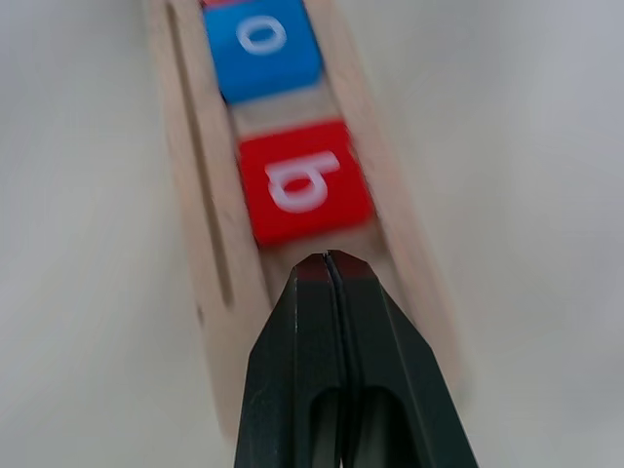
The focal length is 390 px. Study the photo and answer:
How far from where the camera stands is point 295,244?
0.100 m

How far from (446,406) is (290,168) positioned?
6.6 centimetres

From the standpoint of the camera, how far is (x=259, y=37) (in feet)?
0.372

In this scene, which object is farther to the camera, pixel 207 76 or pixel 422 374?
pixel 207 76

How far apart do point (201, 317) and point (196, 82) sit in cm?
6.9

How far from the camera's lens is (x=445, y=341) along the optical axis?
91mm

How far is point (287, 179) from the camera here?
0.101 meters

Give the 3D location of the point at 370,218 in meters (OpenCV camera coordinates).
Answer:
(0.017, -0.004, 0.100)

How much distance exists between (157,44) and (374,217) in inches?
3.41

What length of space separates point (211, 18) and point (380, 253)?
8.7 cm

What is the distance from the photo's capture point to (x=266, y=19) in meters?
0.115

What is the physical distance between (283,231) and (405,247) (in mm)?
32

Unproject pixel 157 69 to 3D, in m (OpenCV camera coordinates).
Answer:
(-0.046, -0.050, 0.117)

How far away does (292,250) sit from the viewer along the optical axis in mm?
101

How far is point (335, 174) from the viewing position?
0.100m

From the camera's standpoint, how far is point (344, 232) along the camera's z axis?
0.332ft

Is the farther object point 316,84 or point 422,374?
point 316,84

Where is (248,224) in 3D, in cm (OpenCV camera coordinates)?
(-1.5, -0.2, 10.1)

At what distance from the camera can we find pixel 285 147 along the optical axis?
103 millimetres

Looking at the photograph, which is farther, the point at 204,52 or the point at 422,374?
the point at 204,52

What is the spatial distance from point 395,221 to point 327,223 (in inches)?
0.75
